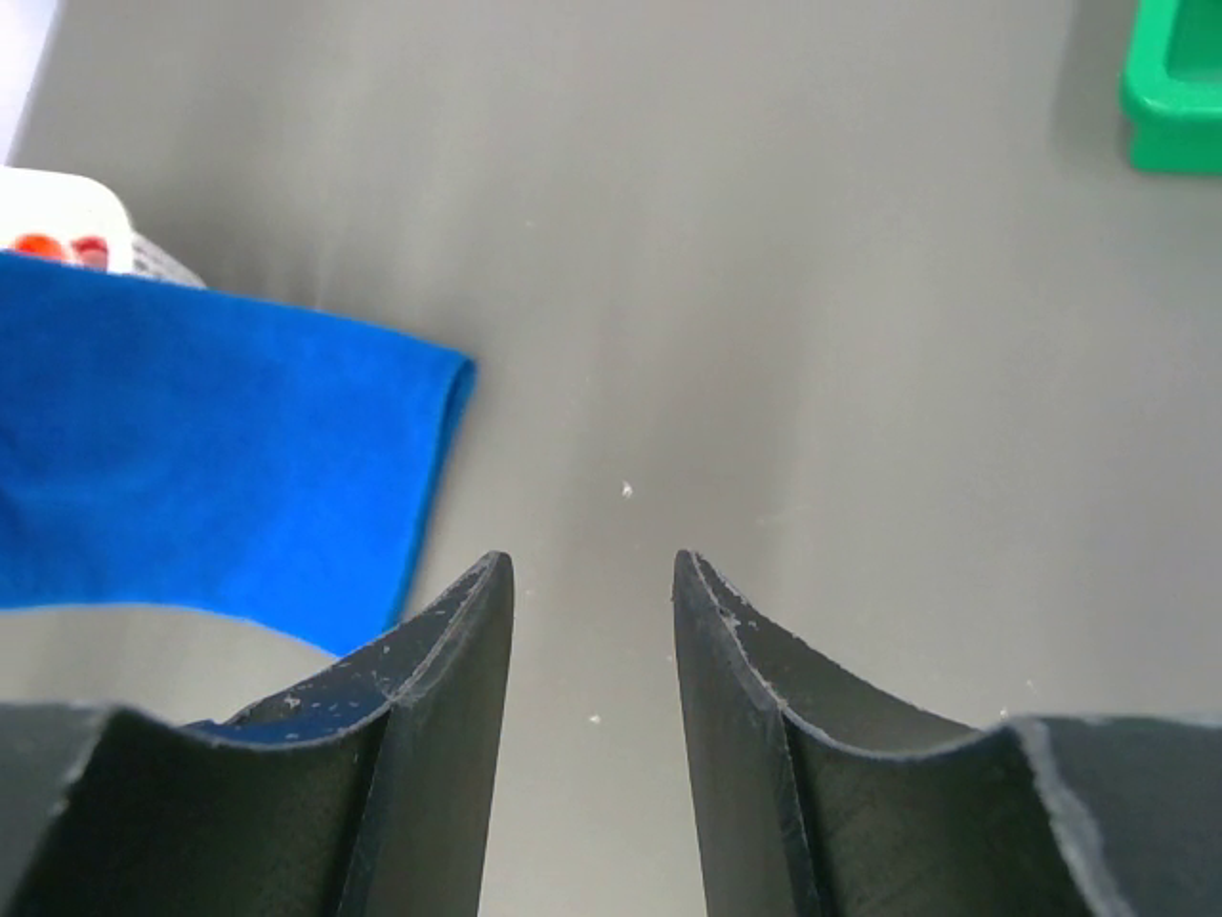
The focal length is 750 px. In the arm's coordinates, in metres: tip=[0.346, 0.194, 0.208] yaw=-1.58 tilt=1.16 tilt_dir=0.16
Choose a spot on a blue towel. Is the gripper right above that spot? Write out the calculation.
Blue towel: pixel (218, 453)
Where the gripper would land: (758, 617)
Error right in the picture ≈ -0.282 m
Error up in the picture ≈ 0.088 m
Picture right, in the arm's axes = (cos(yaw), sin(yaw)) = (cos(-1.58), sin(-1.58)) = (-0.009, -1.000)
Picture up, in the arm's axes = (-sin(yaw), cos(yaw)) = (1.000, -0.009)
Move = error right × picture right + error up × picture up = -0.282 × (-0.009, -1.000) + 0.088 × (1.000, -0.009) = (0.091, 0.281) m
Target = tip + move = (0.346, 0.194) + (0.091, 0.281) = (0.437, 0.475) m
Length of the move = √(0.091² + 0.281²) = 0.295 m
Lined up (within 0.02 m)? 0.295 ≥ 0.02, so no
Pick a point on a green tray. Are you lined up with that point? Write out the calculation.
Green tray: pixel (1165, 85)
Where the gripper would land: (758, 617)
Error right in the picture ≈ 0.157 m
Error up in the picture ≈ 0.170 m
Picture right, in the arm's axes = (cos(yaw), sin(yaw)) = (cos(-1.58), sin(-1.58)) = (-0.009, -1.000)
Picture up, in the arm's axes = (-sin(yaw), cos(yaw)) = (1.000, -0.009)
Move = error right × picture right + error up × picture up = 0.157 × (-0.009, -1.000) + 0.170 × (1.000, -0.009) = (0.169, -0.159) m
Target = tip + move = (0.346, 0.194) + (0.169, -0.159) = (0.515, 0.035) m
Length of the move = √(0.169² + (-0.159)²) = 0.232 m
Lined up (within 0.02 m)? 0.232 ≥ 0.02, so no
